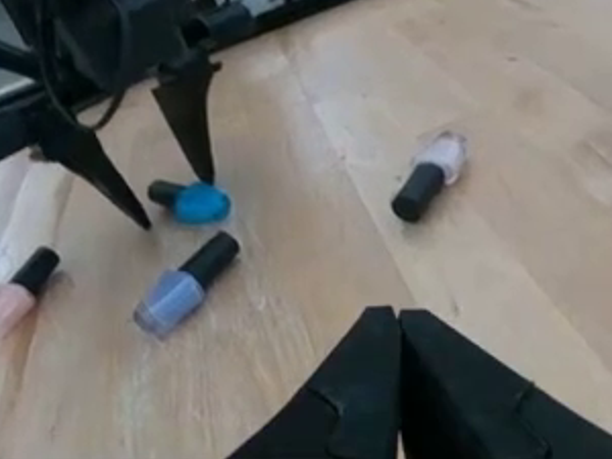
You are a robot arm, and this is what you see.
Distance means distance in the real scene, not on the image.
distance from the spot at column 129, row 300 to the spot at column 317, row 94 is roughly 223 mm
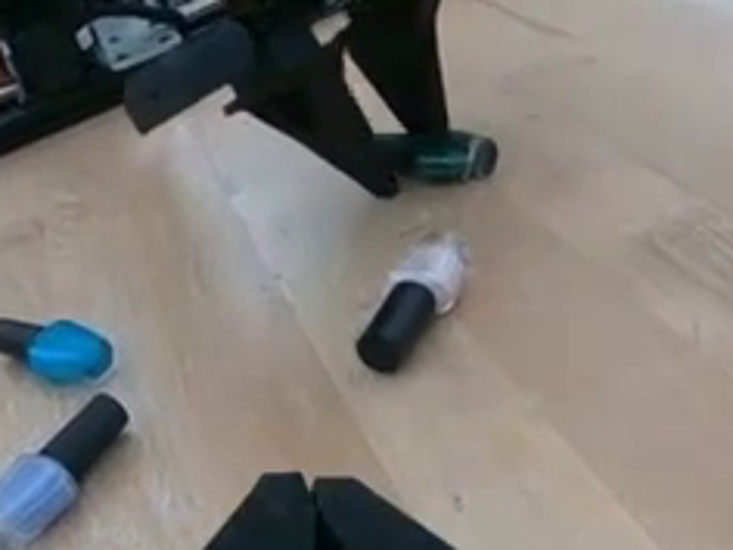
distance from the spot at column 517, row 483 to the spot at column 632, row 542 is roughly 35 mm
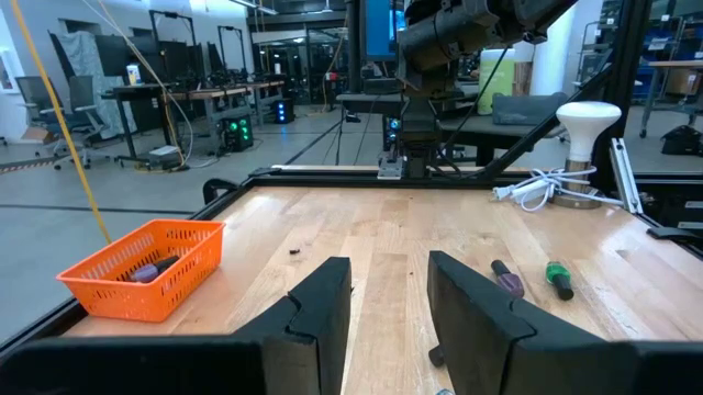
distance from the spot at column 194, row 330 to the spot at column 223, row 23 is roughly 4722 mm
